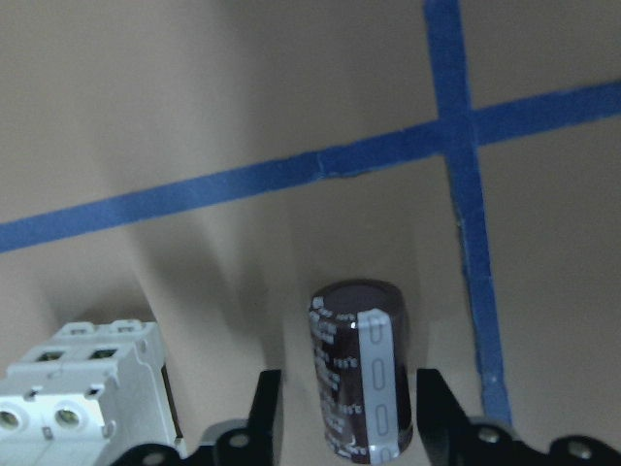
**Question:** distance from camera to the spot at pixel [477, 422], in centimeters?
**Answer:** approximately 11.8 centimeters

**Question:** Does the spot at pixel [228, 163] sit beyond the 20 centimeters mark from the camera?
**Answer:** nope

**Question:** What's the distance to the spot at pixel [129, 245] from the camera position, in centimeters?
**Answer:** approximately 15.5 centimeters

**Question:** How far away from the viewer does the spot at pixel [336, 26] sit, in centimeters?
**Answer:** approximately 12.9 centimeters

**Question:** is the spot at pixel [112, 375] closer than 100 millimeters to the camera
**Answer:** nope

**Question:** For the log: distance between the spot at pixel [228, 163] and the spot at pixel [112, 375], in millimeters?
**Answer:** approximately 73 millimeters

